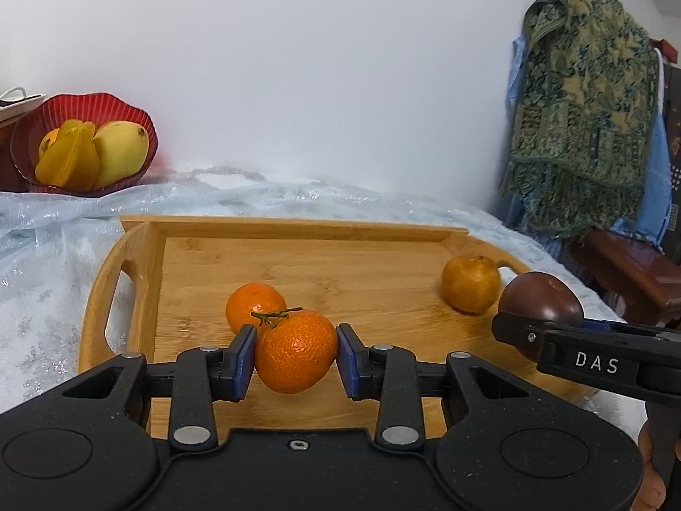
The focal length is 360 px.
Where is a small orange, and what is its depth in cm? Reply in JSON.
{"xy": [253, 305], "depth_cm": 20.8}
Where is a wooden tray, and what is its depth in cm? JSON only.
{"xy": [348, 231], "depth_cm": 35.6}
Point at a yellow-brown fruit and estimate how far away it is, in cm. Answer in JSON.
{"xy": [470, 283], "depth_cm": 25.9}
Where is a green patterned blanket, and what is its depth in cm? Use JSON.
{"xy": [586, 103], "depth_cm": 53.3}
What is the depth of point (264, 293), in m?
0.21
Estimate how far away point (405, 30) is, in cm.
54.5
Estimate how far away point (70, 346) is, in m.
0.18
